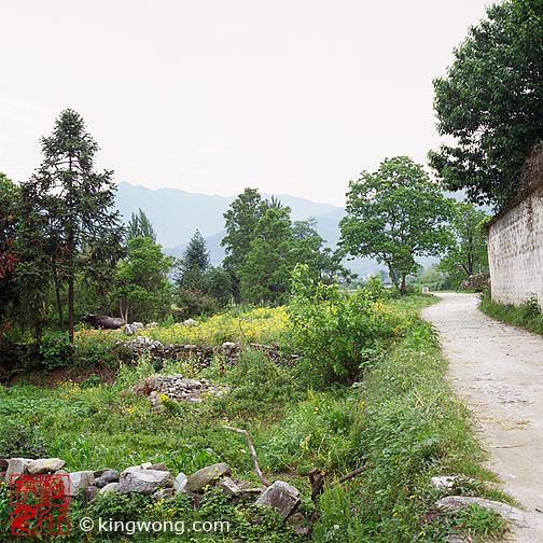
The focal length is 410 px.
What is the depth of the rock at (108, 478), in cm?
466.8
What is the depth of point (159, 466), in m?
4.832
